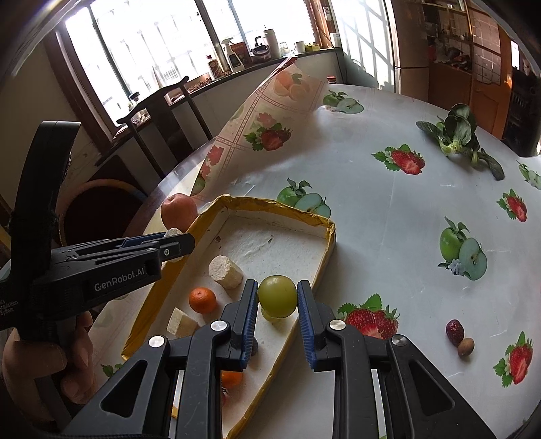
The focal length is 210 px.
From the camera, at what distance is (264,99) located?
0.370 meters

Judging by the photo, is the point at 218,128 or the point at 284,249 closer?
the point at 284,249

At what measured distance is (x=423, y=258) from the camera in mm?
214

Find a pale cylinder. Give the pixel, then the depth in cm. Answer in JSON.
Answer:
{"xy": [224, 272], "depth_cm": 25.0}

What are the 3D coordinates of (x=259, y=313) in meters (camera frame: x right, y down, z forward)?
(-0.019, 0.097, 0.235)

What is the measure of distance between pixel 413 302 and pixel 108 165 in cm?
140.7

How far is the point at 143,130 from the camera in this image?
2.901 feet

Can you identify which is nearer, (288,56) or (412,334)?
(412,334)

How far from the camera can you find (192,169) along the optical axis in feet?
1.871

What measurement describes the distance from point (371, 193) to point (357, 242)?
0.259 ft

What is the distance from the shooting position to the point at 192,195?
39.1 cm

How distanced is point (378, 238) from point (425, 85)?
182.4 cm

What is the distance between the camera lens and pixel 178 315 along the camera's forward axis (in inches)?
8.86

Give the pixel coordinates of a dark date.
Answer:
[454, 332]

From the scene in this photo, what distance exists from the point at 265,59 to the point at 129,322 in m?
1.510

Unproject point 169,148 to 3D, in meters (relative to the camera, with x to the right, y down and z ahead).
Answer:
(-0.610, -0.485, 1.019)

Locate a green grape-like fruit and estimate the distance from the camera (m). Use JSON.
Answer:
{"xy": [278, 295], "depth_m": 0.115}

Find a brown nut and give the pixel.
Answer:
(466, 348)

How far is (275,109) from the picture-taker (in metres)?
0.387

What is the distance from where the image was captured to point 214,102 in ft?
3.410

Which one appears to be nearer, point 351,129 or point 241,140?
point 351,129
